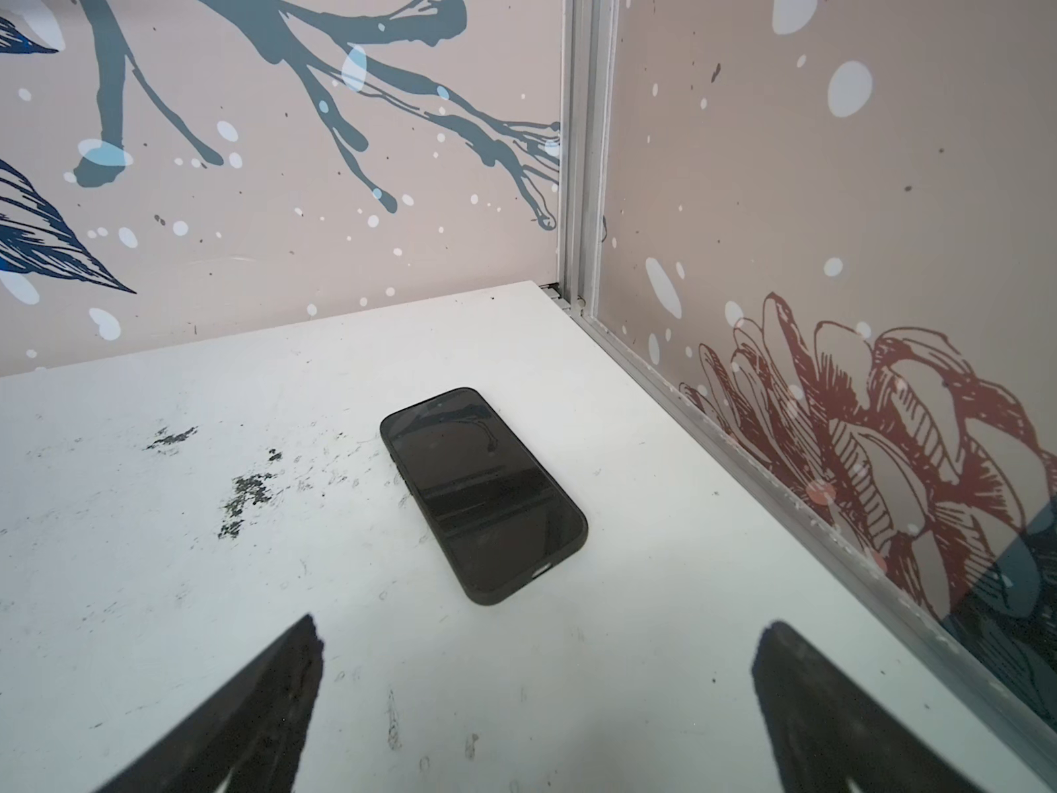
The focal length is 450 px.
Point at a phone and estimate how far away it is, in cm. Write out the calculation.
Pixel: (504, 519)
Endpoints: (427, 520), (529, 452)
Size in the image = √((529 − 427)² + (520 − 452)²) = 123 px
Real size ≈ 7.1 cm
Distance = focal length × real size ÷ size in the image = 450 × 7.1 ÷ 123 = 26.0 cm
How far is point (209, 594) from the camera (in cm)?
22.1
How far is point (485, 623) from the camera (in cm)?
21.1
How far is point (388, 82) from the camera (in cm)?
39.2
